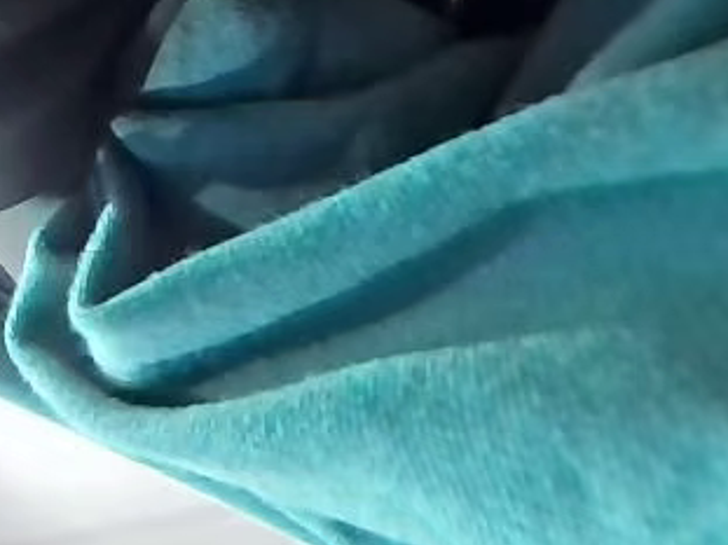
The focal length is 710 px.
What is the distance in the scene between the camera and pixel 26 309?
0.088 meters

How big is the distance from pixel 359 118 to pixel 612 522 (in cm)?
4.8

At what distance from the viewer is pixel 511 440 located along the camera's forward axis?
0.069 meters

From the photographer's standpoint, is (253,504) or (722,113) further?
(253,504)

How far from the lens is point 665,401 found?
67mm

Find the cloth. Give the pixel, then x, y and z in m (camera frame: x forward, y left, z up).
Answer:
[651, 288], at (0.072, -0.027, -0.001)

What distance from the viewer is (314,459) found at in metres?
0.073

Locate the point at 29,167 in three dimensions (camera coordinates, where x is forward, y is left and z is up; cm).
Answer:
(8.2, 4.1, 1.3)

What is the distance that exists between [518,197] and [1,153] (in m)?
0.060

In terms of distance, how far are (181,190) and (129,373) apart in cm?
2.3

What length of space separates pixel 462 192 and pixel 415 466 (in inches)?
1.06

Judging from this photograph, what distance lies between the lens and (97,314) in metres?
0.077

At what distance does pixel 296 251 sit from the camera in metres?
0.072

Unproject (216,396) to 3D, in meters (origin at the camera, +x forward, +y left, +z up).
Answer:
(0.079, 0.017, -0.014)

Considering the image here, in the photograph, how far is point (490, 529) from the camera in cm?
7.0

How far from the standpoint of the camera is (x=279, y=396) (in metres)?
0.074
